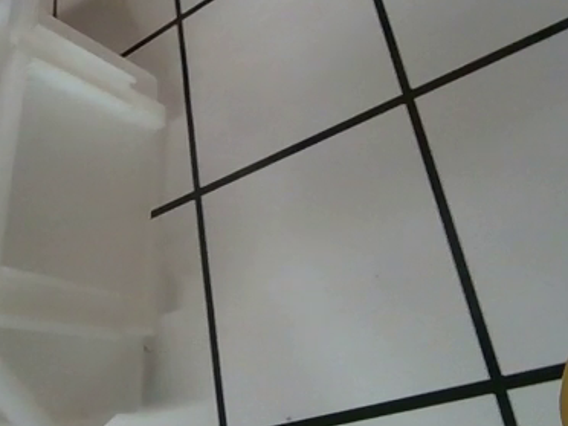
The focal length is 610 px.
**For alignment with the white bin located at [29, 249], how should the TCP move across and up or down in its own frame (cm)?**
Go 7.8 centimeters left and 4.3 centimeters down.

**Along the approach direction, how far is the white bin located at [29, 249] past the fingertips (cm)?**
Close to 9.8 centimeters.

